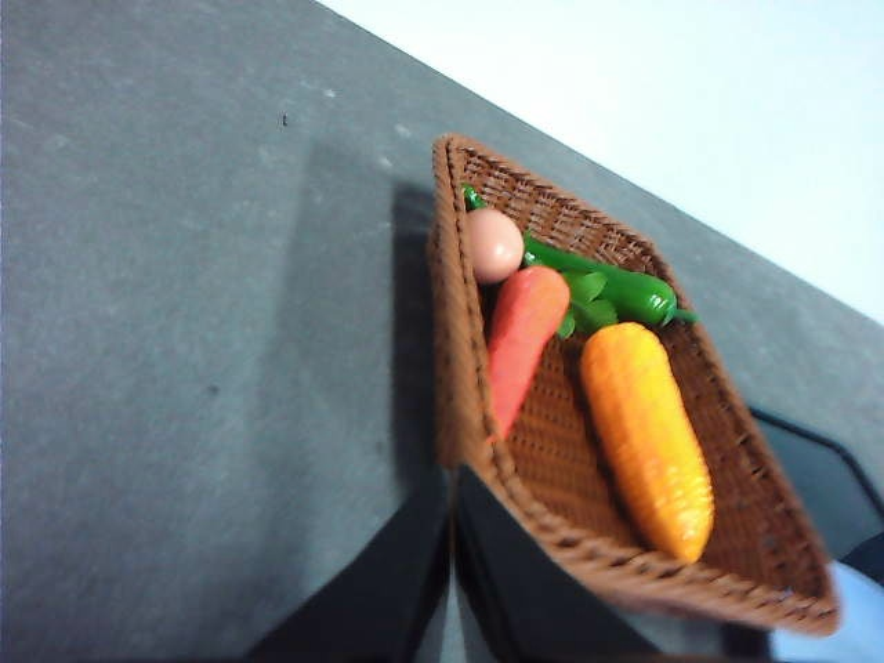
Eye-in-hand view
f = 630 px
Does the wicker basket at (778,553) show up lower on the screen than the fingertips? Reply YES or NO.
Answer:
YES
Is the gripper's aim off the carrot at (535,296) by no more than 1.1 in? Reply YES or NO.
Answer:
NO
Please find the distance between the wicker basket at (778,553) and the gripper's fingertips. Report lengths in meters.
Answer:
approx. 0.246 m
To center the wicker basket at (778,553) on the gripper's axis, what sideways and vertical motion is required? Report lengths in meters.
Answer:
0.154 m to the right and 0.132 m down
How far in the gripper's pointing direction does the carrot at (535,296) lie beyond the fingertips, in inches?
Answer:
approx. 8.7 in
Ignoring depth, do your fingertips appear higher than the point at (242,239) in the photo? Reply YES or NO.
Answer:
NO
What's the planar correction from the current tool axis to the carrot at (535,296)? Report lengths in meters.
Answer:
0.044 m to the right and 0.030 m down
